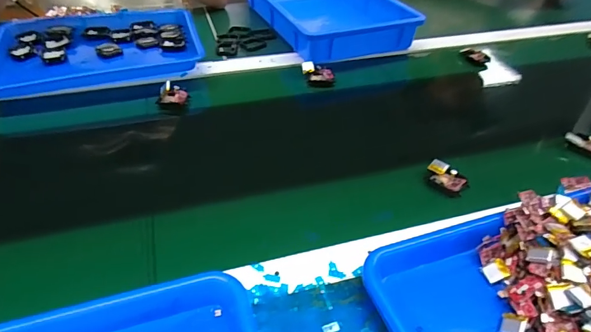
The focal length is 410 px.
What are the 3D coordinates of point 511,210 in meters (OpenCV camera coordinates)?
(0.219, 0.045, 0.411)

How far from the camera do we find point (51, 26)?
72.4 centimetres

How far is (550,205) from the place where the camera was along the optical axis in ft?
1.383

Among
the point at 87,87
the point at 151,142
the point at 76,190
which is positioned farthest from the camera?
the point at 151,142

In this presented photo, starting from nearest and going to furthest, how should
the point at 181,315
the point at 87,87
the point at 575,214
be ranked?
the point at 181,315, the point at 575,214, the point at 87,87

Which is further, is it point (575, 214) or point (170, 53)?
point (170, 53)

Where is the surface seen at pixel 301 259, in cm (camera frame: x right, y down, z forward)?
(0.6, 9.4, 41.0)

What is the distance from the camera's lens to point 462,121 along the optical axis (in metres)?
1.274

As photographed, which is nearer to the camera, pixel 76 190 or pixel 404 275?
pixel 404 275

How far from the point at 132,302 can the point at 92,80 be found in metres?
0.437

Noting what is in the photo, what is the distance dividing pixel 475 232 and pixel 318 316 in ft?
0.570

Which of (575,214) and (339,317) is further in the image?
(575,214)

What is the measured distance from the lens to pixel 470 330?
0.353 meters

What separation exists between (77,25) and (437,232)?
2.334 ft

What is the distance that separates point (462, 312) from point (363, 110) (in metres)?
0.779

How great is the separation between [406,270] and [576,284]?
140 millimetres

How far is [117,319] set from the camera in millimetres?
357

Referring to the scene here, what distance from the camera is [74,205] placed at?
0.912 metres

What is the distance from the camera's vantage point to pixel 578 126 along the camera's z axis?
1129 millimetres

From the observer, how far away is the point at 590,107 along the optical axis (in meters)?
1.082

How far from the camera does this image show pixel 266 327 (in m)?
0.352

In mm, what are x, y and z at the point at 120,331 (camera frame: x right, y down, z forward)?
(-157, 148, 364)
